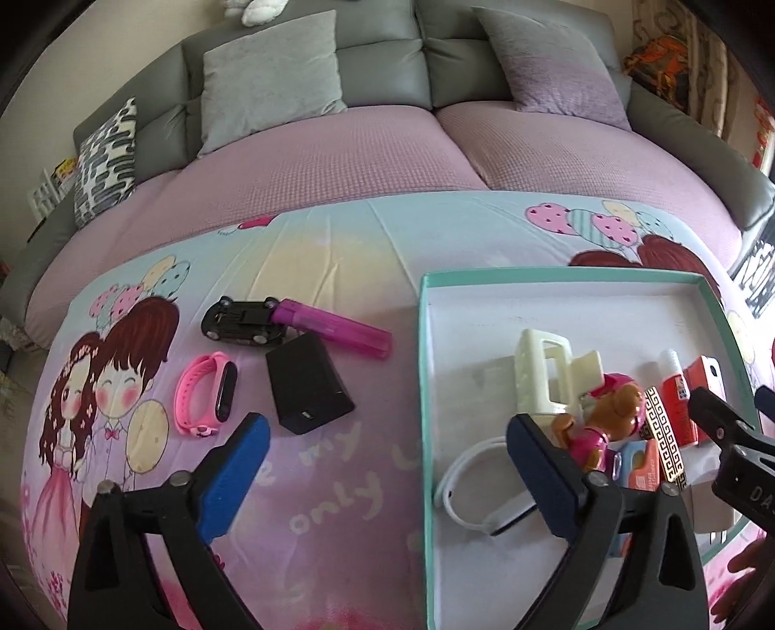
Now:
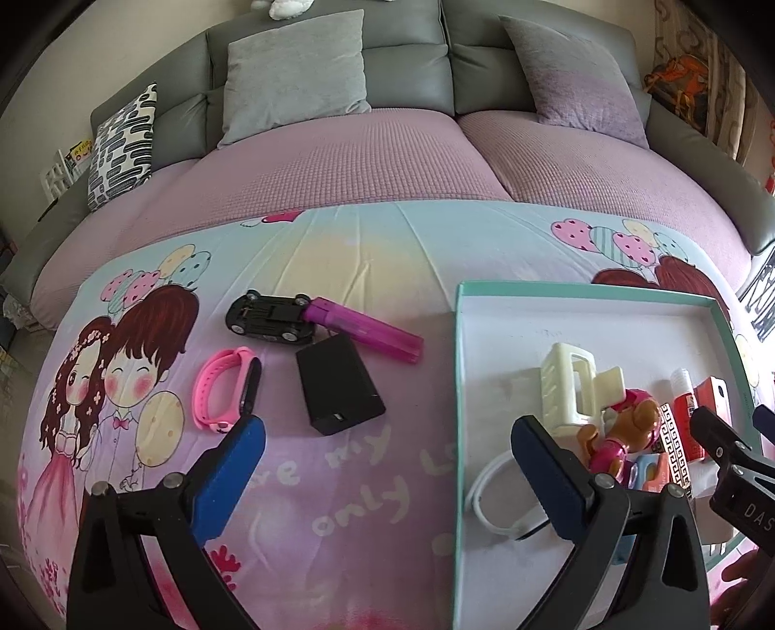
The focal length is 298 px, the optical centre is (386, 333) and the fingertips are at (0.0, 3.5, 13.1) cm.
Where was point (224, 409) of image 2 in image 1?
[202, 413]
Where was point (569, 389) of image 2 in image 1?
[541, 377]
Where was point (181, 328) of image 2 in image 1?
[163, 338]
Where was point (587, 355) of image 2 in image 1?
[561, 340]
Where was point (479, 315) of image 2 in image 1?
[447, 306]
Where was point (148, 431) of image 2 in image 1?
[137, 439]
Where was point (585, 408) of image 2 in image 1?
[562, 396]
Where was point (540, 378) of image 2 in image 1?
[513, 366]
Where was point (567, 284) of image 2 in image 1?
[541, 268]
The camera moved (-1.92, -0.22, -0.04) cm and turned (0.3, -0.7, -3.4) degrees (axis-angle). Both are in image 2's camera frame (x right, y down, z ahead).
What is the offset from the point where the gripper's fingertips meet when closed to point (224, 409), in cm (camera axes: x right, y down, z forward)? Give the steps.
In image 1: (202, 413)
Lens distortion: too large to triangulate
Depth by eye ≈ 18.7 cm
Right of the camera ≈ -11.7 cm
Down from the camera ≈ 5.4 cm
Offset = (right, down, depth) − fingertips = (-11.7, 5.4, 18.7) − (0.0, 3.5, 13.1) = (-11.7, 1.9, 5.6) cm
Between the fingers? no
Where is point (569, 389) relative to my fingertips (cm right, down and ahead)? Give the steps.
In image 1: (541, 377)
Lens distortion: too large to triangulate
Depth by eye ≈ 13.8 cm
Right of the camera ≈ 10.0 cm
Down from the camera ≈ 3.0 cm
Offset = (right, down, depth) − fingertips = (10.0, 3.0, 13.8) − (0.0, 3.5, 13.1) = (10.0, -0.5, 0.7) cm
Between the fingers? no
